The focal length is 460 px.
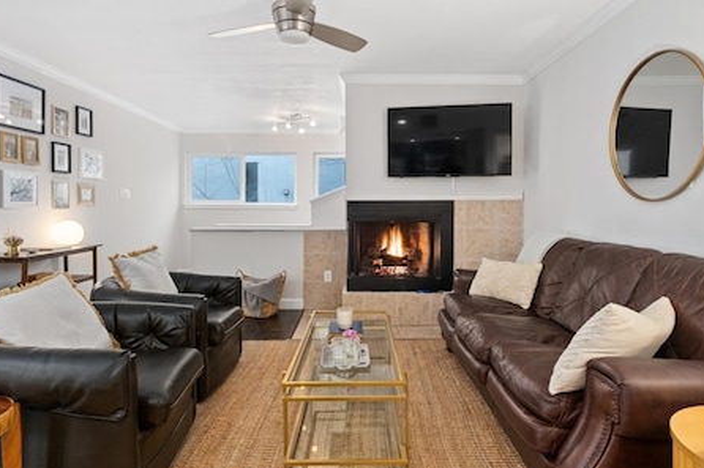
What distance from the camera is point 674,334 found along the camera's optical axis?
188 centimetres

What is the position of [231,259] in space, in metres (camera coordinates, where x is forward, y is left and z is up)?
(5.71, 1.50, -0.31)

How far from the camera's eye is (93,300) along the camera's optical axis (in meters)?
2.81

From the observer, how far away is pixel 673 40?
229 centimetres

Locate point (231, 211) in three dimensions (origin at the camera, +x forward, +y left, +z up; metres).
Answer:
(6.86, 1.81, 0.34)

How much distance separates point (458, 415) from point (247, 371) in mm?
1544

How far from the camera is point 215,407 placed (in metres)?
2.73

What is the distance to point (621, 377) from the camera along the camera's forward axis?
1.39 meters

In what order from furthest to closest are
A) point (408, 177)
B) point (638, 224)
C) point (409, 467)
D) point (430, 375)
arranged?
1. point (408, 177)
2. point (430, 375)
3. point (638, 224)
4. point (409, 467)

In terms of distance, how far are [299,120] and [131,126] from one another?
202 centimetres

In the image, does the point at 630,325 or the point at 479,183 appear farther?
the point at 479,183

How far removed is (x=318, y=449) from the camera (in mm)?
2169

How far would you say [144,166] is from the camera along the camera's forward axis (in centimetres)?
584

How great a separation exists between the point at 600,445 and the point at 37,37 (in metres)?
4.12

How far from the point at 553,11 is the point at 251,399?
308 centimetres

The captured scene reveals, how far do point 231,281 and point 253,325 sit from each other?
1330 millimetres

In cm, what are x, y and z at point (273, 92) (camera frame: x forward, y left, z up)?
(470, 81, 148)

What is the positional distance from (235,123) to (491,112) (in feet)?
12.1

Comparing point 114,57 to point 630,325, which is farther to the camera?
point 114,57

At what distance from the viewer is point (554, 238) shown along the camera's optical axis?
3.40m

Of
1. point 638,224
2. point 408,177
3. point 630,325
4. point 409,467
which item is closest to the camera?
point 630,325

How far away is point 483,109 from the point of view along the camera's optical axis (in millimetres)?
4130
